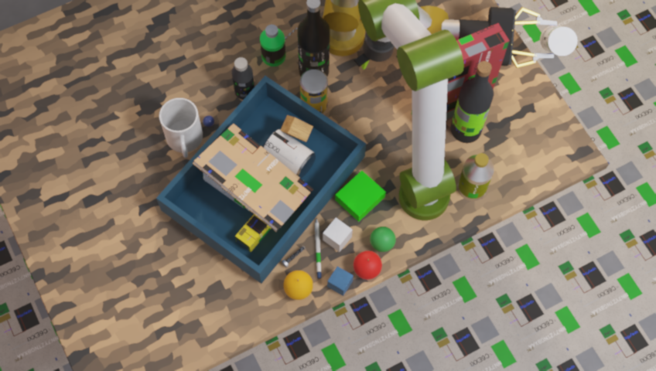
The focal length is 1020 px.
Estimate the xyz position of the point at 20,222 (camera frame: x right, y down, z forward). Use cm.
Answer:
(-71.6, 8.7, 236.9)

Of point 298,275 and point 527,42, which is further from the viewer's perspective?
point 527,42

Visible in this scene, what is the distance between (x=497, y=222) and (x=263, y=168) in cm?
56.3

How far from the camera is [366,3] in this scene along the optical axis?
207.4 centimetres

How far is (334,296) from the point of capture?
7.563 ft

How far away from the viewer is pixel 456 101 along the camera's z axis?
2.416m

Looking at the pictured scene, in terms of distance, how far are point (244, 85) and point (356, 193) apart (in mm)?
377

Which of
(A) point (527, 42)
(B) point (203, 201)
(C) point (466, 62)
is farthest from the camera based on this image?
(A) point (527, 42)

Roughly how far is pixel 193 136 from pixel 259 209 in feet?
0.878

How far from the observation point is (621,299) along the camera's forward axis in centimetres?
316.4

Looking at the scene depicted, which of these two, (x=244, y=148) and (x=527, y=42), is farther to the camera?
(x=527, y=42)

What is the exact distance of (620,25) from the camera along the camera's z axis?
11.676ft

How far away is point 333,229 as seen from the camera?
7.607 feet

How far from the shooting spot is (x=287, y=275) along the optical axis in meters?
2.278

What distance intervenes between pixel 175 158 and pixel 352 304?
943 mm

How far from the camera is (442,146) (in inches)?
85.45

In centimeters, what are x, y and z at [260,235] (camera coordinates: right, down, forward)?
(-15.5, 11.4, 232.4)

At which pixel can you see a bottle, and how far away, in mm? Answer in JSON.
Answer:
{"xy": [475, 177], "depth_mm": 2292}
